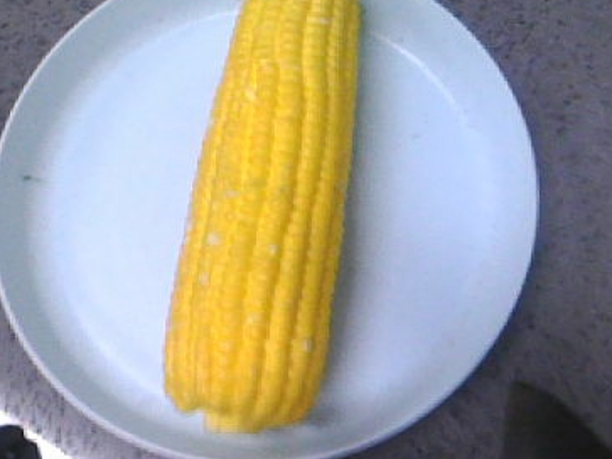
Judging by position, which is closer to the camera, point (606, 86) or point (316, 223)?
point (316, 223)

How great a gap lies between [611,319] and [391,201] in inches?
3.26

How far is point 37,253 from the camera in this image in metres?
0.29

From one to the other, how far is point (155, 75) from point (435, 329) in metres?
0.14

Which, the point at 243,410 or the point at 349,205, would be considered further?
the point at 349,205

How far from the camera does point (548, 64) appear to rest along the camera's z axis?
1.019ft

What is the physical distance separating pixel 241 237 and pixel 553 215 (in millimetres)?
116

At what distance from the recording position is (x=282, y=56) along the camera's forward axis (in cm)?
26.2

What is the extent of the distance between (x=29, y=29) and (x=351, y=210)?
0.15 meters

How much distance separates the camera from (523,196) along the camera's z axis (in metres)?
0.28

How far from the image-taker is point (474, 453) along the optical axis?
27.4 cm

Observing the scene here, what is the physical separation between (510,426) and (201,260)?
0.482 feet

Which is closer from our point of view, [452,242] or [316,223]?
[316,223]

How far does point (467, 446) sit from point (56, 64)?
0.20 metres

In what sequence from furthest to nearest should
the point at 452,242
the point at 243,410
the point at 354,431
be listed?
the point at 452,242 → the point at 354,431 → the point at 243,410

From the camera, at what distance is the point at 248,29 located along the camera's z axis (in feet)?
0.89

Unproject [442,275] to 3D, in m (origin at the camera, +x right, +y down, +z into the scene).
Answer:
(0.046, 0.016, 0.285)

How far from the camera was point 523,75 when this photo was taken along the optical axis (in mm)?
310

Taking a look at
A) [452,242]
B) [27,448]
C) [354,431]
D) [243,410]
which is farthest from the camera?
[452,242]

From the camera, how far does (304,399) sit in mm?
249

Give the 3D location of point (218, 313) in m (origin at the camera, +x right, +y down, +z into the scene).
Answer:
(-0.026, 0.025, 0.242)

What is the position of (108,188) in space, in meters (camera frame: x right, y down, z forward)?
(-0.072, -0.015, 0.302)

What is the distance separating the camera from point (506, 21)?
31.6 cm
